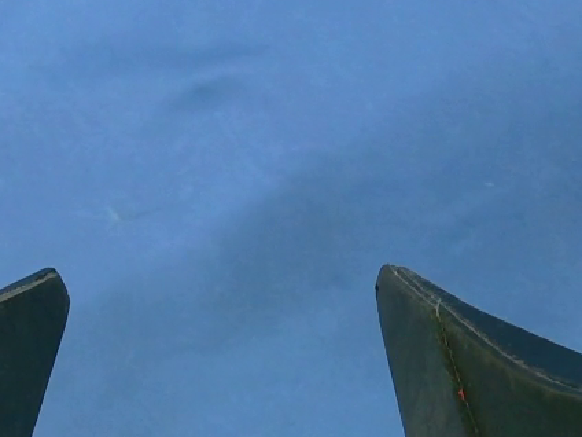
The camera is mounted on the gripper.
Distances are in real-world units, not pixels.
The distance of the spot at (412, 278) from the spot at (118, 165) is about 18.5 cm.
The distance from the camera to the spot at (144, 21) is 25.9 cm.
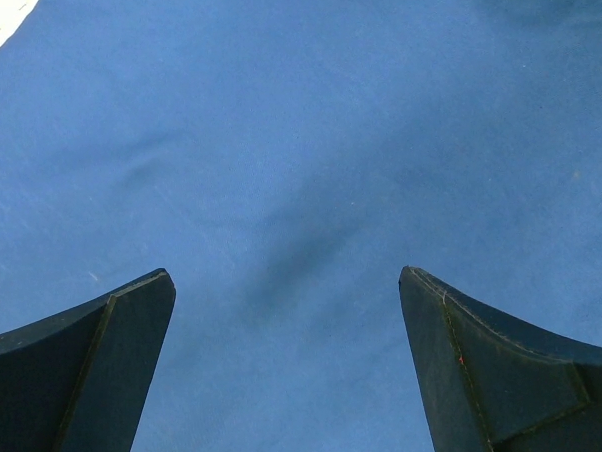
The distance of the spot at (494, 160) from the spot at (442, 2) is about 8.8 cm.
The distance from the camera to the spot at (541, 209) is 20.4 cm.
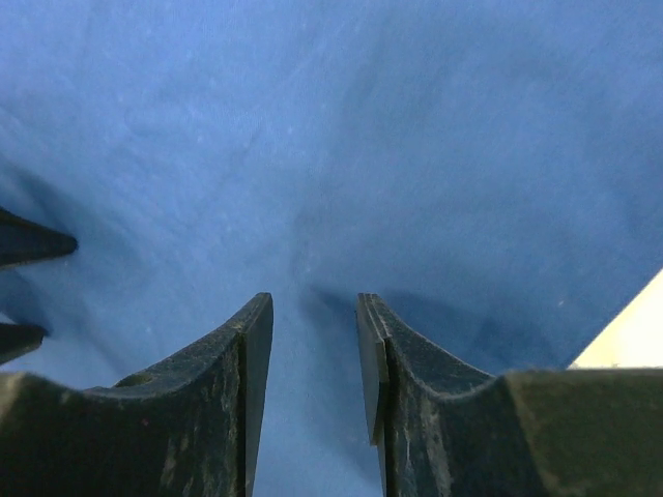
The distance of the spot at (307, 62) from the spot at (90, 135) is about 11.2 cm.
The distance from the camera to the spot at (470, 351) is 15.4 cm.
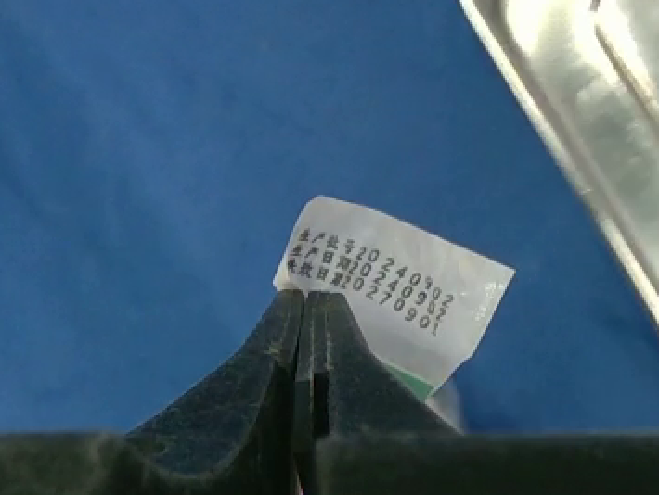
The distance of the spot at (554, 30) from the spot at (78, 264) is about 21.8 cm.
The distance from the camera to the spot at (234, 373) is 10.0 cm.
